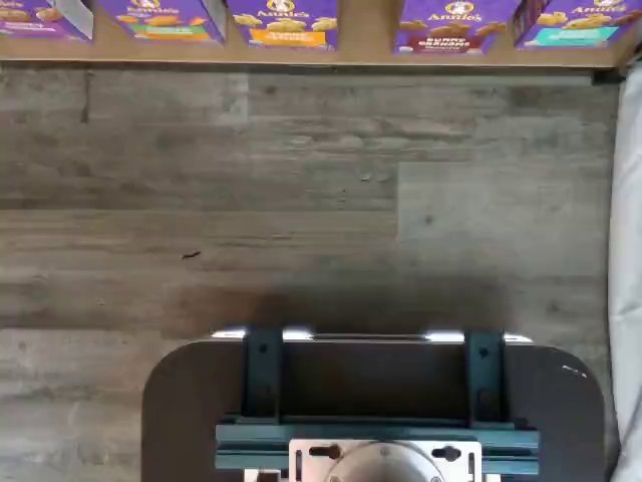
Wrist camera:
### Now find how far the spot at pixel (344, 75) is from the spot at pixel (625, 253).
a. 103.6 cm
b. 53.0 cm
b

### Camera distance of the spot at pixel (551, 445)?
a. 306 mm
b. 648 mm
b

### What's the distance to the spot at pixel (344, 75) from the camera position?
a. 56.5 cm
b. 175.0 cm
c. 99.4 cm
c

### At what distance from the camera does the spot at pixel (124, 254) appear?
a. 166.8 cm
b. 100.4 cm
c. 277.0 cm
b

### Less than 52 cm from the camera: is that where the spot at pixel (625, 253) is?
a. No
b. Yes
a

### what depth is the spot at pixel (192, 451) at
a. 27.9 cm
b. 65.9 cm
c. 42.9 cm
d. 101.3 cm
b

